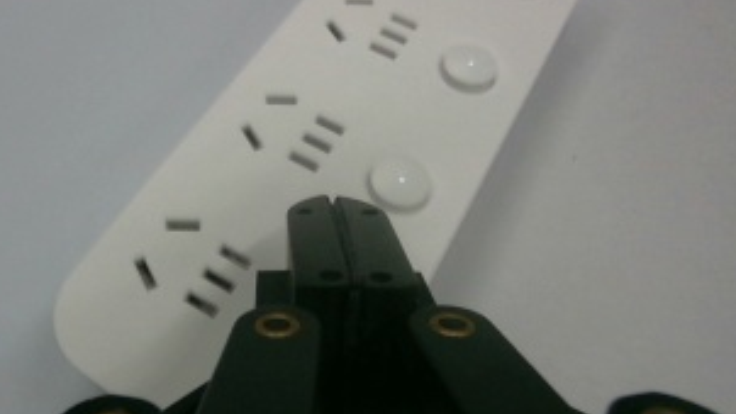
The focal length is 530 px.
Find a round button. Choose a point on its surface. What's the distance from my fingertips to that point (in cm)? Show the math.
Where the fingertips would meet: pixel (318, 237), depth ≈ 10.8 cm
Round button: pixel (396, 181), depth ≈ 12.7 cm
Forward = object depth - fingertip depth = 12.7 - 10.8 = 1.9 cm
Right of the fingertips ≈ 2.0 cm
Down from the fingertips ≈ -1.4 cm
Total distance = √(forward² + right² + down²) = √(1.9² + 2.0² + (-1.4)²) = 3.1 cm
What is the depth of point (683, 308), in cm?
14.9
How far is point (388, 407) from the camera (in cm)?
8.7
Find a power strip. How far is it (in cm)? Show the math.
Pixel: (364, 113)
Opposite edges: (234, 84), (440, 259)
Apparent span = √((440 - 234)² + (259 - 84)²) = 270 px
Real span ≈ 7.0 cm
Depth = focal length · real span / apparent span = 530 · 7.0 / 270 = 13.7 cm
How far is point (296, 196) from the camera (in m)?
0.126
